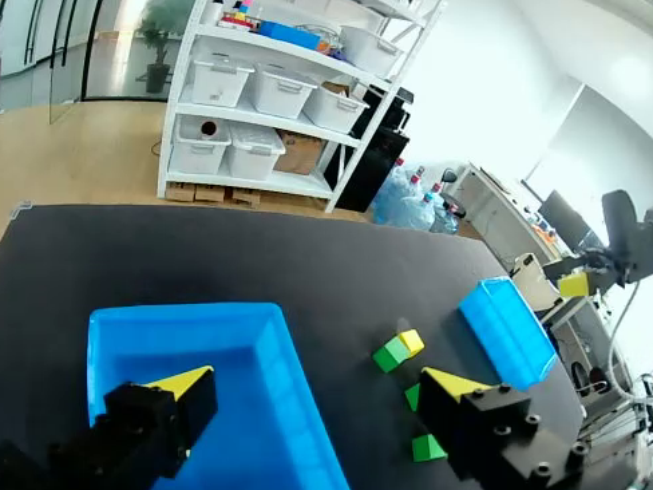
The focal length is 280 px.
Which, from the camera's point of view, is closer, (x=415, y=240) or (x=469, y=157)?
(x=415, y=240)

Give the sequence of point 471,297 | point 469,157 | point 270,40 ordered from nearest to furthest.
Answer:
point 471,297, point 270,40, point 469,157

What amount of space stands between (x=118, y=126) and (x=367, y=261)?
2.29m

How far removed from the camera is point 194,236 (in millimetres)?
355

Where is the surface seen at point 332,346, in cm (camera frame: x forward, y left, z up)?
(32.5, -0.8, -12.1)

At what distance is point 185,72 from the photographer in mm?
995

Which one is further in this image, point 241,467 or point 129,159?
point 129,159

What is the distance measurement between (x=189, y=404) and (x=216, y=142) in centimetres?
140.7

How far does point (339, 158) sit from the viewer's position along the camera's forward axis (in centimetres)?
187.3

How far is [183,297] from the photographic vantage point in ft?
0.94

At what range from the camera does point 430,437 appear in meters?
0.25

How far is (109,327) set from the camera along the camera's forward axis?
0.577 feet

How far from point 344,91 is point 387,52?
0.34m

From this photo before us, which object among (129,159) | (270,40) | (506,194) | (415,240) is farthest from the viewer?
(506,194)

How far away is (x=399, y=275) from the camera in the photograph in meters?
0.49

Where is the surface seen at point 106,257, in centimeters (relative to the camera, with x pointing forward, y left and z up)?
(26.9, 27.0, -0.9)

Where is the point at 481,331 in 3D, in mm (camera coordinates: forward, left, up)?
(452, -291, -154)

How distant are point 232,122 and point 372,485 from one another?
67.61 inches

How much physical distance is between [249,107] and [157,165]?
73.5 cm

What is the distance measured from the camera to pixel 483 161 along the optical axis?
2.72 meters

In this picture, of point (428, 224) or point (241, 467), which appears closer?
point (241, 467)

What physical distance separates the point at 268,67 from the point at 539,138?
3.35 m

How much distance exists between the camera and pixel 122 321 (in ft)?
0.59
